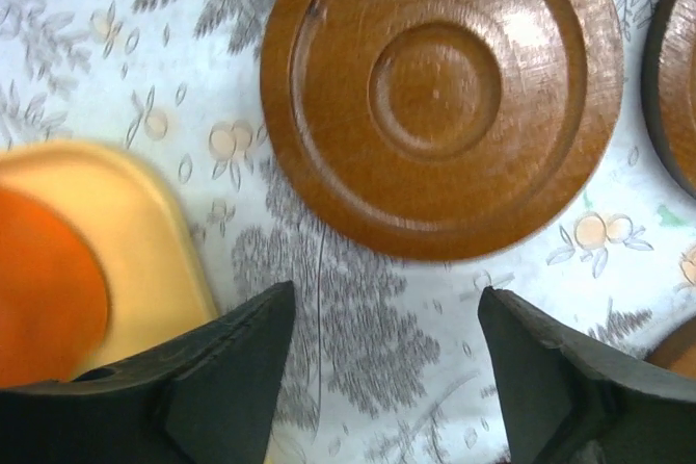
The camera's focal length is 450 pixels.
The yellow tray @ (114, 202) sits 10.7 cm from the gripper's fingertips.
